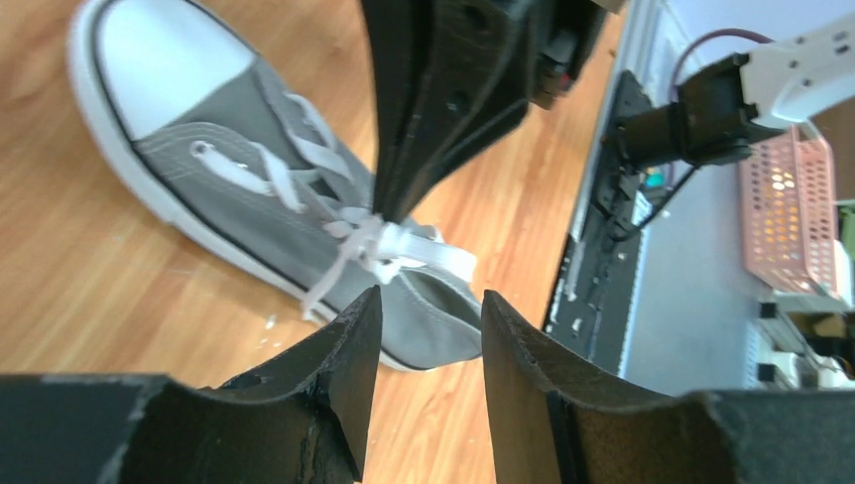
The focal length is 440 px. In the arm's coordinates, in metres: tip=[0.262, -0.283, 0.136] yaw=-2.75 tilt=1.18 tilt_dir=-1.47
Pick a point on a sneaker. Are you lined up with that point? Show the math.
Sneaker: at (221, 146)
Where the gripper would land, going straight down: (317, 308)
Error right in the image ≈ -0.058 m
Error up in the image ≈ 0.068 m
Image right, in the arm's axes = (cos(yaw), sin(yaw)) = (cos(-2.75), sin(-2.75)) = (-0.924, -0.382)
Image up, in the arm's axes = (-sin(yaw), cos(yaw)) = (0.382, -0.924)
Move = error right × image right + error up × image up = -0.058 × (-0.924, -0.382) + 0.068 × (0.382, -0.924) = (0.080, -0.041) m
Target = tip + move = (0.262, -0.283) + (0.080, -0.041) = (0.342, -0.324) m
Distance to move = √(0.080² + (-0.041)²) = 0.090 m
Lined up (within 0.02 m)? 0.090 ≥ 0.02, so no
